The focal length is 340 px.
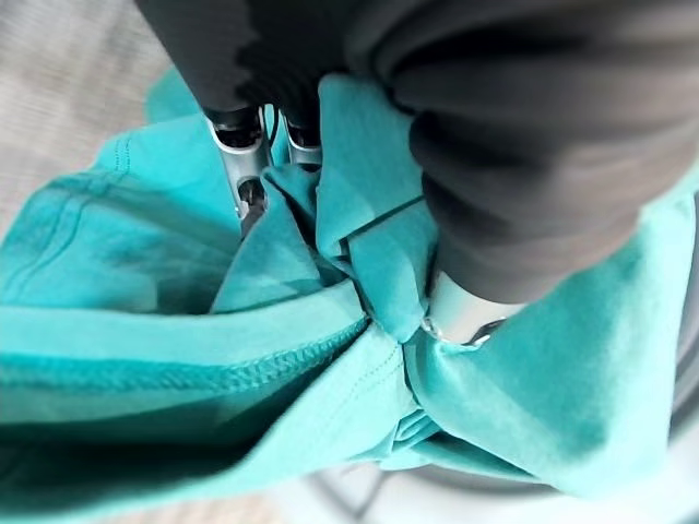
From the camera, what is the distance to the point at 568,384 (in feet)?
0.296

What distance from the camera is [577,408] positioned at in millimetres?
90

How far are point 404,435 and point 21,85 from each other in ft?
1.563

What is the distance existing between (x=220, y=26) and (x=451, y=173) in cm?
5.2

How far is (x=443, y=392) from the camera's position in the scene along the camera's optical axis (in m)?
0.105

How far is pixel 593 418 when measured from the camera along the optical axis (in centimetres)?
8.9

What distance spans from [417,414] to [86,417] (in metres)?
0.096

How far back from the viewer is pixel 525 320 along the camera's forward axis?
93mm

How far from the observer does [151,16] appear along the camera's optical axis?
2.53 inches

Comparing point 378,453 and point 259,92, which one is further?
point 378,453

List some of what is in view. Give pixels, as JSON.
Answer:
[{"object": "cloth", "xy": [272, 328]}]

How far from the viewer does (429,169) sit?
6.5cm

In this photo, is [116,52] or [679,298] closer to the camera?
[679,298]

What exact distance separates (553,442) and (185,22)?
13.0cm

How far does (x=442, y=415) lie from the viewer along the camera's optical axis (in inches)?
4.28

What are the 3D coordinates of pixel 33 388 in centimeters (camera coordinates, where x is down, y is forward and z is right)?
(2.2, 7.0, -6.7)

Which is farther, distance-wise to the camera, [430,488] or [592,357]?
[430,488]

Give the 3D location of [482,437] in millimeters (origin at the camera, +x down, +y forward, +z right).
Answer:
(47, 103, 38)
